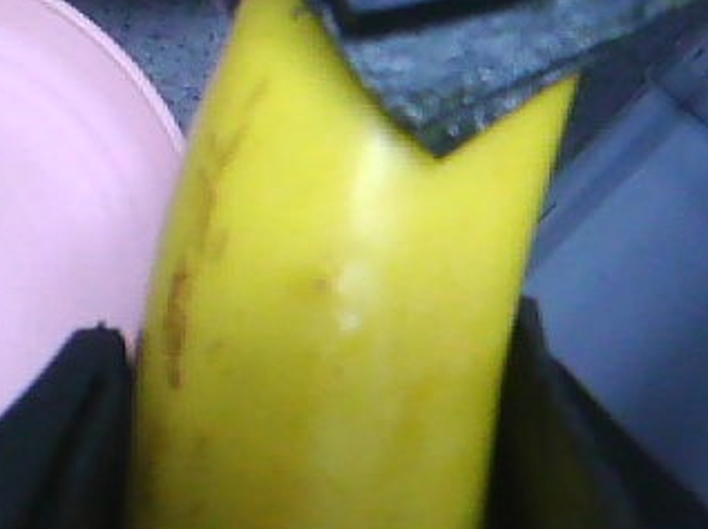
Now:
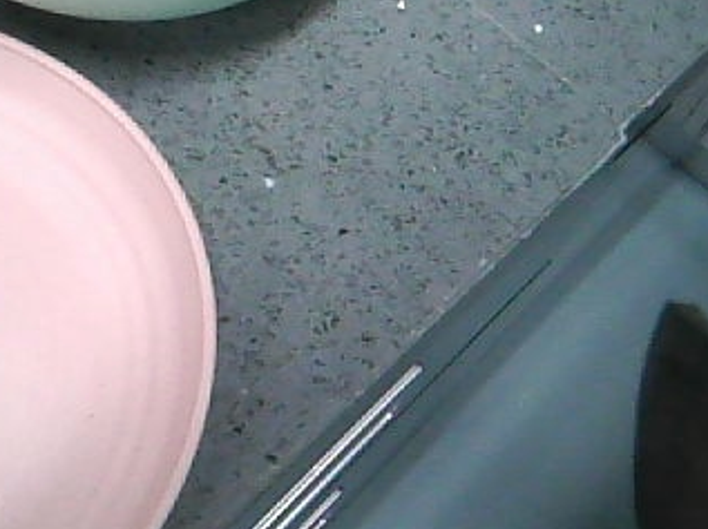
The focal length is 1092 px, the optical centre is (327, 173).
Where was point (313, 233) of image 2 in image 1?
hidden
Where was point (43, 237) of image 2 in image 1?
[35, 180]
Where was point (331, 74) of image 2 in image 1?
hidden
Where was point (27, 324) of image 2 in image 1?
[19, 271]
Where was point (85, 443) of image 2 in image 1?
hidden
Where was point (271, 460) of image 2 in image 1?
hidden
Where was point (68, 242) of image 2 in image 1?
[61, 185]
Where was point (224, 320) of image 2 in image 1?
hidden
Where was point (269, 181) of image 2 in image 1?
hidden
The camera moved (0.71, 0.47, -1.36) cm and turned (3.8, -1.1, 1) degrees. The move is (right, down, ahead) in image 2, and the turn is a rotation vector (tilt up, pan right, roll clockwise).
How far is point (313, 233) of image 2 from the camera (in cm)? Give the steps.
Match in image 1: hidden, so can't triangulate
Estimated depth: about 32.7 cm
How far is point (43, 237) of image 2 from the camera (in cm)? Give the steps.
Match in image 1: (35, 180)
Lens distortion: small
With the camera's turn undone = (35, 180) rotated by (-3.8, 1.1, -1) degrees = (57, 257)
Shift in y = 257 - 237 = 20 px
Pixels from centre = 257 - 173 = 84 px
Depth = (focal length * move down - pixels from centre * move ahead) / shift = (1092 * 0.47 - 84 * (-1.36)) / 20 = (513.24 - (-114.24)) / 20 = 627.48 / 20 = 31.4 cm
